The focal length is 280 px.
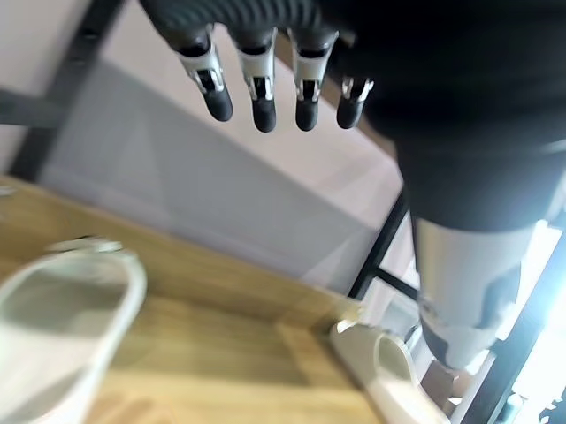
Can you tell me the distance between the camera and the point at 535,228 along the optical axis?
68mm

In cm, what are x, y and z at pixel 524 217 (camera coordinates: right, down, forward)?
(5.7, -0.2, 6.6)

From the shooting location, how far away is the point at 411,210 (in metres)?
0.079

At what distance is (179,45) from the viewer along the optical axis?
90mm

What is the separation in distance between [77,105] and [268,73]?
339mm

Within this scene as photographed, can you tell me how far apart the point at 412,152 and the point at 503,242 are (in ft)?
0.115

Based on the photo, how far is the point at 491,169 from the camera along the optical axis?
6.1 centimetres

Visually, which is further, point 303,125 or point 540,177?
point 303,125

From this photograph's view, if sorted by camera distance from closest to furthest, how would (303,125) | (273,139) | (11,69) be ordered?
(303,125), (11,69), (273,139)

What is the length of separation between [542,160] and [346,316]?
1.951ft

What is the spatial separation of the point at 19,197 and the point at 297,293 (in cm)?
41.0

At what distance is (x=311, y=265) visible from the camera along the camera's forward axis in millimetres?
621

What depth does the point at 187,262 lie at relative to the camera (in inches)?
15.72

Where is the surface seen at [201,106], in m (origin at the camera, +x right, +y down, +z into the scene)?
(-0.132, -0.183, 0.414)

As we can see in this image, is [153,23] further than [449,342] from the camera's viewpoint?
No

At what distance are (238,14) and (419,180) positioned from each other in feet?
0.191

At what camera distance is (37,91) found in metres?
0.324

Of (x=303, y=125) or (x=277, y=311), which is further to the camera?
(x=277, y=311)

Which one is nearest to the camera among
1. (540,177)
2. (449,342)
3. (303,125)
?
(540,177)

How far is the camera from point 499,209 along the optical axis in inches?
2.59

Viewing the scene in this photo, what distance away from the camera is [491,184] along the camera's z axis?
62 mm

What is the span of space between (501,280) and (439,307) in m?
0.024

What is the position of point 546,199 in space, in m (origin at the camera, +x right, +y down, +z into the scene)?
(0.058, -0.006, 0.062)
